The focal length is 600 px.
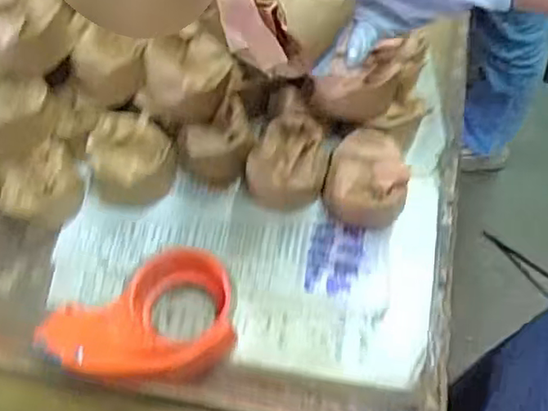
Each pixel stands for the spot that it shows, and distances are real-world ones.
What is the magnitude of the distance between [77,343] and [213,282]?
0.395ft

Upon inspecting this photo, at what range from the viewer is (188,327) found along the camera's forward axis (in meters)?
0.524

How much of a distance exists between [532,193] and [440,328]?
1.083 metres

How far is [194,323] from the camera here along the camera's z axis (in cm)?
52.4

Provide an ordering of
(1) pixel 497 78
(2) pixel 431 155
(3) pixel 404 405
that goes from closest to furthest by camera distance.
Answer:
(3) pixel 404 405 → (2) pixel 431 155 → (1) pixel 497 78

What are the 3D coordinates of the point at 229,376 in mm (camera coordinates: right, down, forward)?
(-37, 141, 499)

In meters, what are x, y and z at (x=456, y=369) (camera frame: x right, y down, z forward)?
(0.401, 0.360, 1.326)

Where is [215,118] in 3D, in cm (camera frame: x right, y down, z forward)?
(-5.6, -8.4, 58.0)

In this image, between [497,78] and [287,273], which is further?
[497,78]

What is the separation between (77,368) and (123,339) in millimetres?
40

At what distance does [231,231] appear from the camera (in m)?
0.561

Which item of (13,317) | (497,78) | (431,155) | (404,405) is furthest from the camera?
(497,78)

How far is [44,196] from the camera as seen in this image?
0.537 m

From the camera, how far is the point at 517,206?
1492 millimetres

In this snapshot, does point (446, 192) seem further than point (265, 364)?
Yes

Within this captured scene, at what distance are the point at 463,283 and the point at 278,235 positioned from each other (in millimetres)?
948

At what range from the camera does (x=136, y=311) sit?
46.9cm

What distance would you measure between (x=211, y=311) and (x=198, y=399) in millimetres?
73

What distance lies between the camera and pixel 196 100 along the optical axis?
547mm

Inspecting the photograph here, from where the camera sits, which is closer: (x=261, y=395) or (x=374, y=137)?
(x=261, y=395)

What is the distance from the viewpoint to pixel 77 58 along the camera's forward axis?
0.574 m

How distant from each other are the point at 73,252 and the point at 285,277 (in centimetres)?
20.2

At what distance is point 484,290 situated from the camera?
4.541 ft
